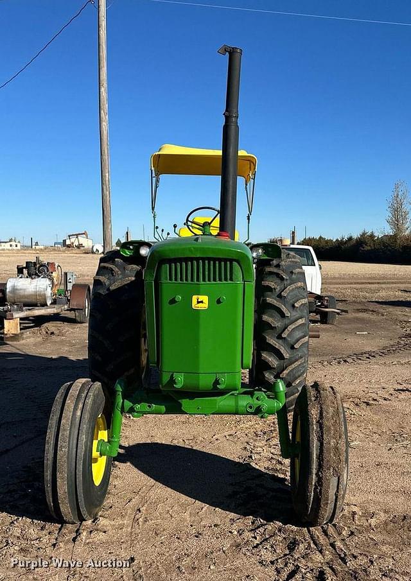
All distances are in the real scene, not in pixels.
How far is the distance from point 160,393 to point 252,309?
34.4 inches

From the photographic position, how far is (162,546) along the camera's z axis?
2.89 m

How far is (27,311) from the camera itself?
9.63 m

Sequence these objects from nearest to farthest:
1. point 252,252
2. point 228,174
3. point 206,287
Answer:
1. point 206,287
2. point 252,252
3. point 228,174

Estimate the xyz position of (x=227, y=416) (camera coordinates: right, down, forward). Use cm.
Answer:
(21, 125, 510)

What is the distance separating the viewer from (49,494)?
9.51ft

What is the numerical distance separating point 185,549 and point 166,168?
5450 millimetres

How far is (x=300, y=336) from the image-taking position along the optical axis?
418cm

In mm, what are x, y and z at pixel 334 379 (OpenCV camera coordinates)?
(1619, 1123, 6504)

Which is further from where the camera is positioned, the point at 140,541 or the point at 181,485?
the point at 181,485

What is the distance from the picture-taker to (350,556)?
278 centimetres

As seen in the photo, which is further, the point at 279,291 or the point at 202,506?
the point at 279,291

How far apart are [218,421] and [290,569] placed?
232 centimetres

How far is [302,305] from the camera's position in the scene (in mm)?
4242

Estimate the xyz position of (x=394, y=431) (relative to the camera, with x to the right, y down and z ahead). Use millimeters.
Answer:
(1708, 1276, 4672)

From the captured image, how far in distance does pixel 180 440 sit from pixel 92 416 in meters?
1.52

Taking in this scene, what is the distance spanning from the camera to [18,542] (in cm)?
290

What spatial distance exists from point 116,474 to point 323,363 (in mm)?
4315

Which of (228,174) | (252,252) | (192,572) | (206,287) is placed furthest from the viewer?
(228,174)

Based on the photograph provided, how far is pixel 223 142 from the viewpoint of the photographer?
16.6ft

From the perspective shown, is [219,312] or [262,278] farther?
[262,278]

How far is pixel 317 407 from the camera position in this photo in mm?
3104

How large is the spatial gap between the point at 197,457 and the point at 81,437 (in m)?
1.38
